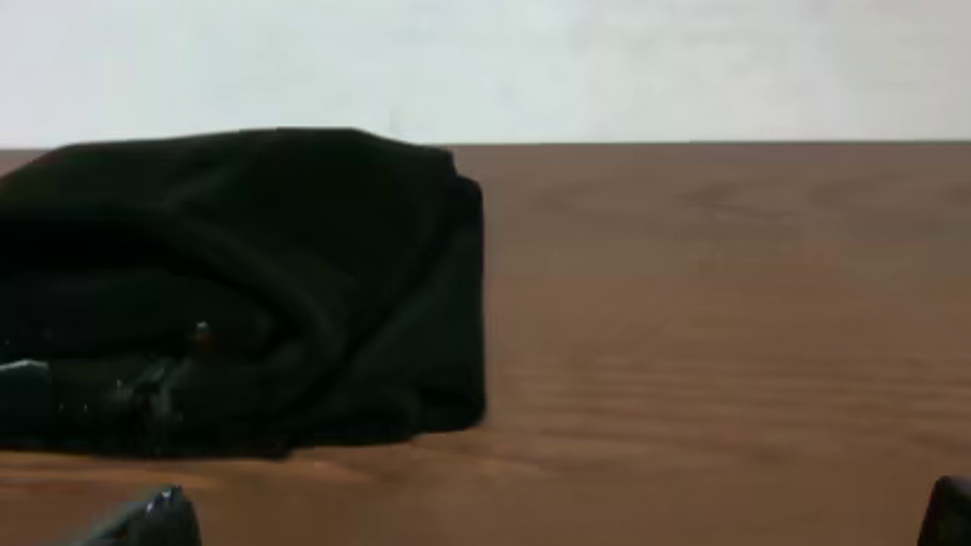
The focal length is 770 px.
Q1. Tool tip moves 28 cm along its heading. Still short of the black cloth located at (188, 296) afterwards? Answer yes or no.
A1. No.

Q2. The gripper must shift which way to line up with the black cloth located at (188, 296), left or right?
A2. Left.

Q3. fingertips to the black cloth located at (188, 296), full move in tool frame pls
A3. Left 15.6 cm / down 9.3 cm / forward 21.8 cm.

